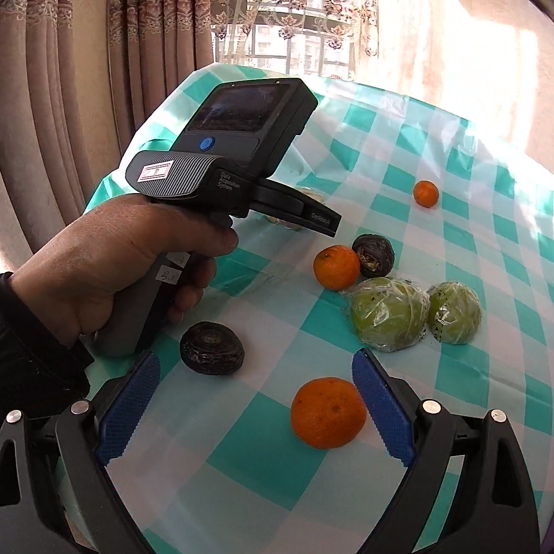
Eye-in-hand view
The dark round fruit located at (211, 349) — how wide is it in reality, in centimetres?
4 centimetres.
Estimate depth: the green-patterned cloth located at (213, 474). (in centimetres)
12 centimetres.
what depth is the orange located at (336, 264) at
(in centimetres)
19 centimetres.
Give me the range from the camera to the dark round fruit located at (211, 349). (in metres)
0.15 metres.
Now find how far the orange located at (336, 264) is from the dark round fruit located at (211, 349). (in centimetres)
11 centimetres.
